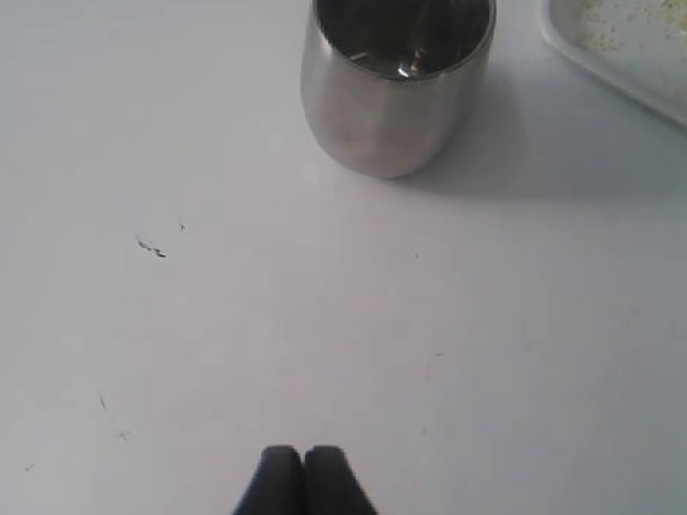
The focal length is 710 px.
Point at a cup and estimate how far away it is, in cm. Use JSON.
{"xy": [395, 61], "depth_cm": 32.5}
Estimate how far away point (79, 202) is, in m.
0.324
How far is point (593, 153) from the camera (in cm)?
33.9
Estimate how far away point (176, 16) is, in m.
0.367
